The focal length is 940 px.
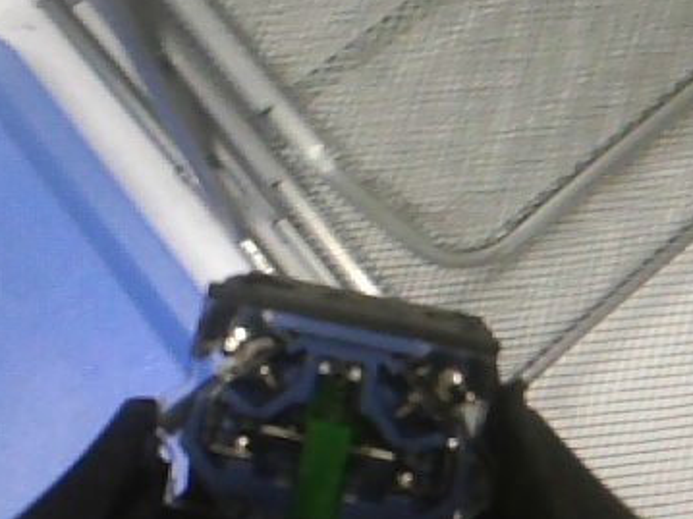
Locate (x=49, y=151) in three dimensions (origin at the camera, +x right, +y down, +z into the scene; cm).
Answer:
(-11.7, -4.2, 37.0)

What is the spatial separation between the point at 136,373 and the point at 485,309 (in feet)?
0.469

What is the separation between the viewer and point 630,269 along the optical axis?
0.398 meters

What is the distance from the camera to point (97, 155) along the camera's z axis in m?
0.368

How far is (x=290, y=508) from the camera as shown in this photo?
0.108 m

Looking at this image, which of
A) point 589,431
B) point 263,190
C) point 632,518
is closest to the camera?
point 632,518

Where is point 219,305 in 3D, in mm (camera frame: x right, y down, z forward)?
(-15, 6, 112)

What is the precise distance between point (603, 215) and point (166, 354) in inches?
7.47

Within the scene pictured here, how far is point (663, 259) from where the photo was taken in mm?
400

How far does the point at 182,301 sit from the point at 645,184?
0.201 m

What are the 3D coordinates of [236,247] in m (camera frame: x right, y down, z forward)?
(-0.045, -0.005, 0.384)

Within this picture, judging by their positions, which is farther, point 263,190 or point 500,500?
point 263,190

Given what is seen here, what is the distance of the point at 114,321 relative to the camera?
380 mm

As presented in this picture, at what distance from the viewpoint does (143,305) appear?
1.220 ft

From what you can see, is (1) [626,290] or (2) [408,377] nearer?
(2) [408,377]

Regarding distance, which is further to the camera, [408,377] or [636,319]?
[636,319]

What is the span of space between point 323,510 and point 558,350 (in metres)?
0.295

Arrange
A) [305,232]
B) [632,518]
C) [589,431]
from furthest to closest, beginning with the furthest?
[589,431], [305,232], [632,518]

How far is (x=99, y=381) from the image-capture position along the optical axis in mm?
374

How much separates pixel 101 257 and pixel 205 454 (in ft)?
0.949

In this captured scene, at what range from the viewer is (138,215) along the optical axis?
1.190ft

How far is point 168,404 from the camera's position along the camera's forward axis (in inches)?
4.91
